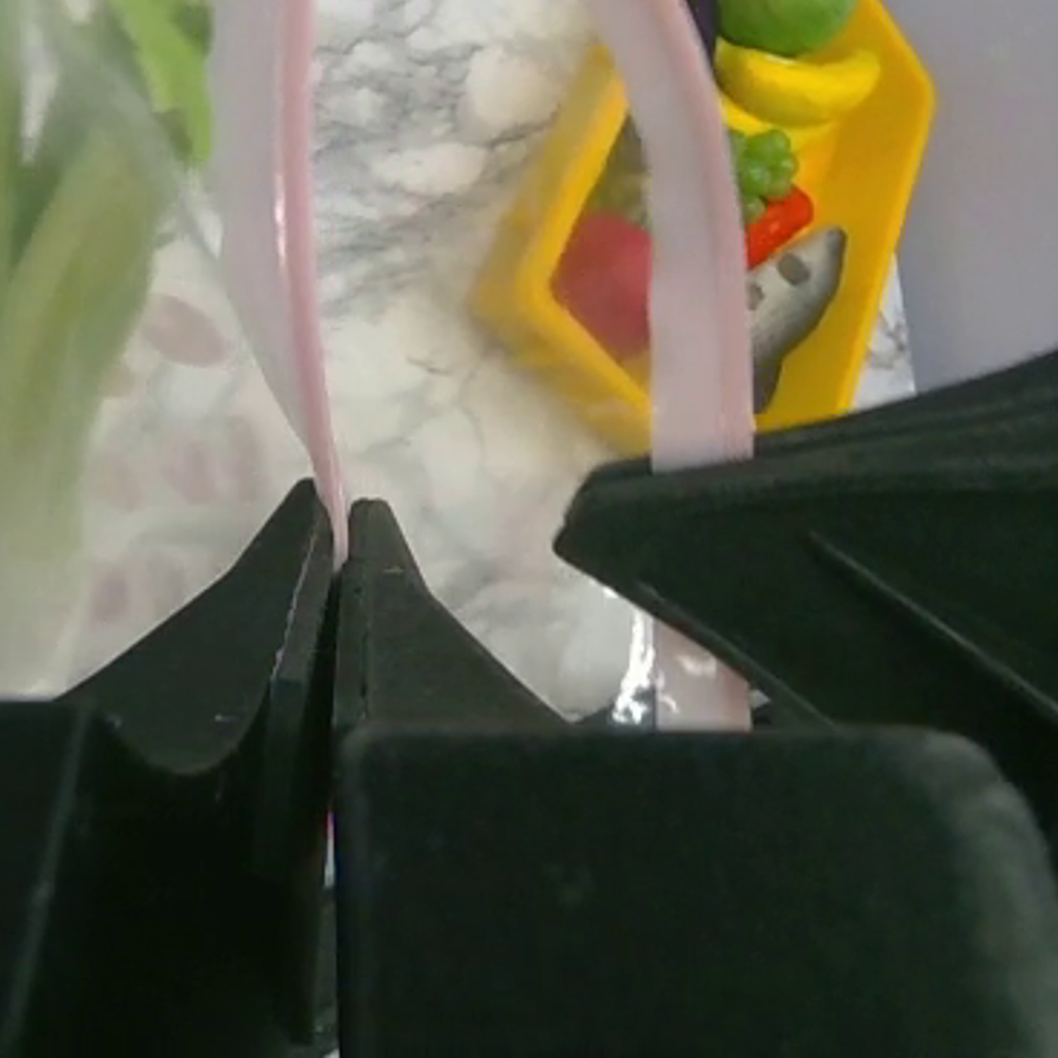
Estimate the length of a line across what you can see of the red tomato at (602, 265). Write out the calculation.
True size ~ 6.0 cm
Edges: (599, 339), (605, 213)
Size in pixels = sqrt((605 - 599)**2 + (339 - 213)**2) = 126 px
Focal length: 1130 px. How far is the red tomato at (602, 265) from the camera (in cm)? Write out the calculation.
Distance = focal length * true size / size in pixels = 1130 * 6.0 / 126 = 53.8 cm
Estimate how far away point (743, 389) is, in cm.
16.5
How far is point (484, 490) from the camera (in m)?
0.56
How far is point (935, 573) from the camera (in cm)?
15.5
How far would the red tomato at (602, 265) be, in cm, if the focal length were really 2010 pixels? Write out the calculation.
Distance = focal length * true size / size in pixels = 2010 * 6.0 / 126 = 95.7 cm
